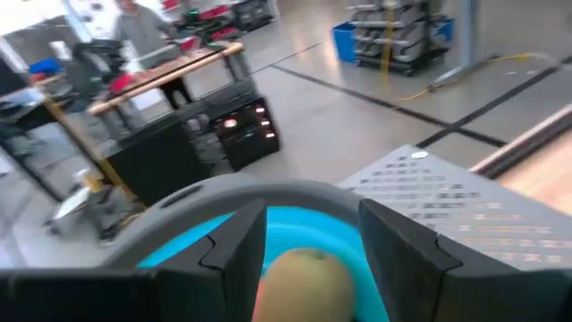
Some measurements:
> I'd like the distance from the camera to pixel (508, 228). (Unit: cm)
20
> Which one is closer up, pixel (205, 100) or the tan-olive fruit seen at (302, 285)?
tan-olive fruit seen at (302, 285)
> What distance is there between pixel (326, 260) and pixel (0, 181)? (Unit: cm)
554
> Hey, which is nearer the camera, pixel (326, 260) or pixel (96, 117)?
pixel (326, 260)
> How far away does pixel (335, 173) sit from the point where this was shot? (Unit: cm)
201
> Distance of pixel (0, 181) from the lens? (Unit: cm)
397
